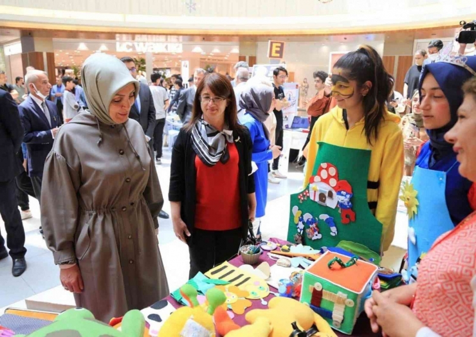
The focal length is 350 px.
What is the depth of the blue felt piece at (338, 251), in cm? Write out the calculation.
Edges: (320, 251), (356, 255)
True size ~ 16.2 cm
Size in the image = sqrt((356 - 320)**2 + (255 - 251)**2) = 36 px
Depth = focal length * true size / size in the image = 350 * 16.2 / 36 = 157.5 cm
